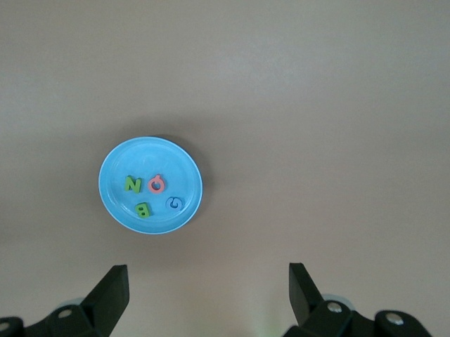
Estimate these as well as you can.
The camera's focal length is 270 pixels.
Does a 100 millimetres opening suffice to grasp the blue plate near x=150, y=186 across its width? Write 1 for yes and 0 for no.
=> 0
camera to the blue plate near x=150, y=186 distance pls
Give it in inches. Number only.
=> 21.0
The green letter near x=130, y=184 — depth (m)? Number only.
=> 0.533
